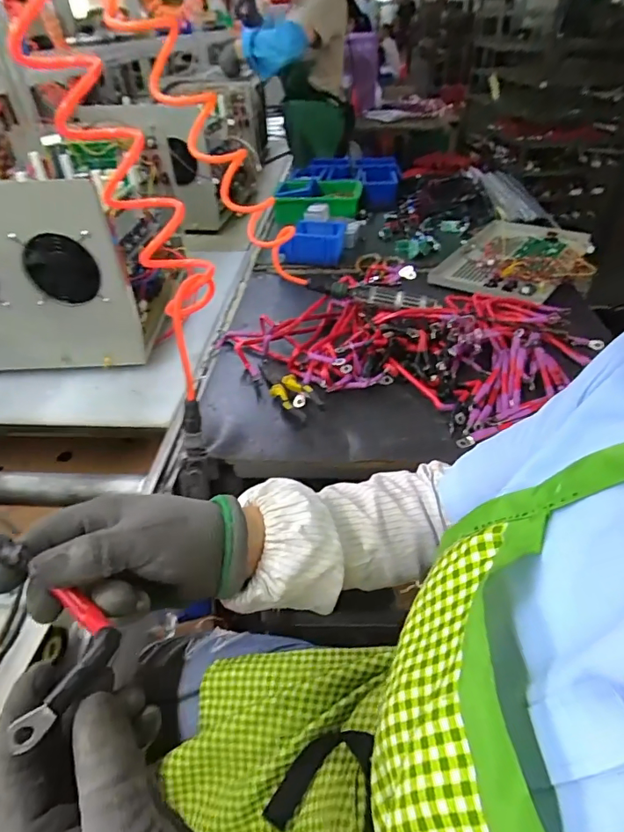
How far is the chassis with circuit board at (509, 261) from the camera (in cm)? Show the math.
Edges: (438, 263), (589, 286)
Real span parallel to the image plane ≈ 33.5 cm
Span in the image = √((589 − 438)² + (286 − 263)²) = 153 px
Focal length ≈ 490 px
Depth = focal length × real span / span in the image = 490 × 33.5 / 153 = 107.3 cm
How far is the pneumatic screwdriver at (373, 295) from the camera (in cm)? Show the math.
Edges: (310, 281), (426, 308)
Real span parallel to the image plane ≈ 21.2 cm
Span in the image = √((426 − 310)² + (308 − 281)²) = 119 px
Depth = focal length × real span / span in the image = 490 × 21.2 / 119 = 87.3 cm
